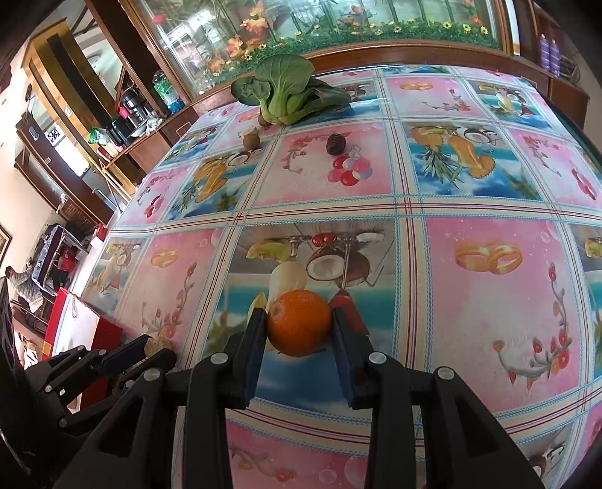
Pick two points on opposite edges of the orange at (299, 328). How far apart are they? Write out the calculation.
True span: about 3.3 cm
Edges: (299, 289), (299, 356)
Span in pixels = 356 - 289 = 67 px
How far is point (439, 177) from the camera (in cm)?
14.9
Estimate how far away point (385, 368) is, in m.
0.069
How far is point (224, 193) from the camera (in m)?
0.231
